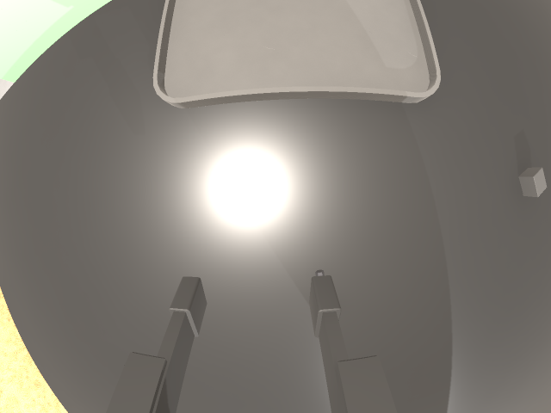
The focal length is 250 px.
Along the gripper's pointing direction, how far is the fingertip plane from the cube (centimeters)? 4 centimeters
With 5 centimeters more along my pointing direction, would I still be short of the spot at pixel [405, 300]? no
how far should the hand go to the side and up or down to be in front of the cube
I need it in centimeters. 26 centimeters right; 6 centimeters up
